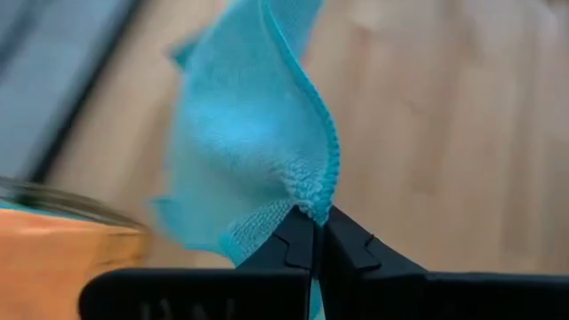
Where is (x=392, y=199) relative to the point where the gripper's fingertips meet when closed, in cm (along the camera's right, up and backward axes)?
(13.5, -3.2, -28.6)

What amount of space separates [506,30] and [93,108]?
67.0 centimetres

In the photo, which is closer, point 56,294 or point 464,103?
point 56,294

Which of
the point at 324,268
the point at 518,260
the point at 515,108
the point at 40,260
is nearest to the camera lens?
the point at 324,268

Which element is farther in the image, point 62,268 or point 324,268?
point 62,268

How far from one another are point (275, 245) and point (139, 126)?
427 millimetres

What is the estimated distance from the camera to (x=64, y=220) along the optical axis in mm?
332

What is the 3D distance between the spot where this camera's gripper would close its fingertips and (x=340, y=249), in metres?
0.04

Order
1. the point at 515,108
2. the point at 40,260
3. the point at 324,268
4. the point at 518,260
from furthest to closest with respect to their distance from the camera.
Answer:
the point at 515,108
the point at 518,260
the point at 40,260
the point at 324,268

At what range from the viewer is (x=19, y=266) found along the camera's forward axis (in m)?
0.30

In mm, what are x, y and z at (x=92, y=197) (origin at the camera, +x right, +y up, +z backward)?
(-272, -49, -399)

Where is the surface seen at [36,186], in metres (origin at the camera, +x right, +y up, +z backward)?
(-0.346, -0.033, -0.394)

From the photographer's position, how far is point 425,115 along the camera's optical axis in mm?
429

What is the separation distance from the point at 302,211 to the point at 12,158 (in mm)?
509

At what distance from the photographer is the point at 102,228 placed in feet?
1.09

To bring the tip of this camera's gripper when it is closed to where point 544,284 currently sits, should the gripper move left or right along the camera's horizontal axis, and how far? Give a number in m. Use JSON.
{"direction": "right", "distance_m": 0.021}

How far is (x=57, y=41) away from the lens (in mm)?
463

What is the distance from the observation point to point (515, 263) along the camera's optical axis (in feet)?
1.22

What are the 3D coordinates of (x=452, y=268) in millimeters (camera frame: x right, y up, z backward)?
(215, -138, -370)

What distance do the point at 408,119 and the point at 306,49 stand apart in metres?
0.19

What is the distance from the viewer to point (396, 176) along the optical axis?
40.4 cm

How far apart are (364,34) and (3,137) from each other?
0.57 metres

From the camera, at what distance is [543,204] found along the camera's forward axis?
0.39 m

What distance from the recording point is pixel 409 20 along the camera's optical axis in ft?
1.56

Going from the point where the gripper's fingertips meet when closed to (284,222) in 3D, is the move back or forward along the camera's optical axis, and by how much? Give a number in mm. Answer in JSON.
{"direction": "back", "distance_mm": 28}

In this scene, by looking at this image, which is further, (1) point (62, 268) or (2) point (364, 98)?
(2) point (364, 98)

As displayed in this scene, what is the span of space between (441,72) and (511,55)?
0.397ft
